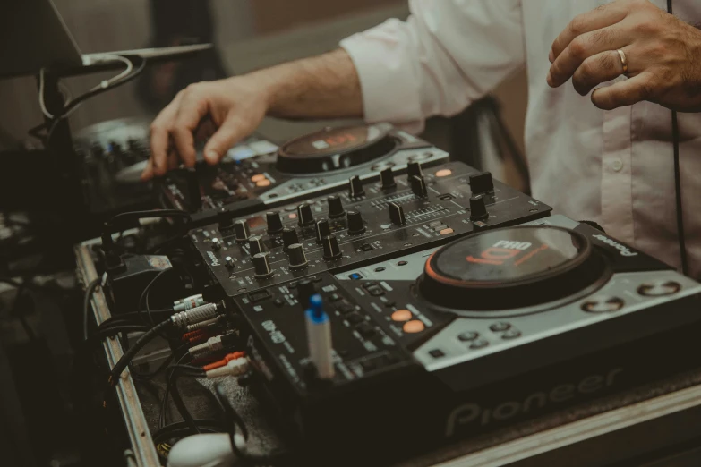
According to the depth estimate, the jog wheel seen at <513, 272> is 0.9 m from the camera.
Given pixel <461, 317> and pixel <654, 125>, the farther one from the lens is pixel <654, 125>.
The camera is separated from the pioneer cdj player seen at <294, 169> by 1.3 m.
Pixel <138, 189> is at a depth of 1.4 m.
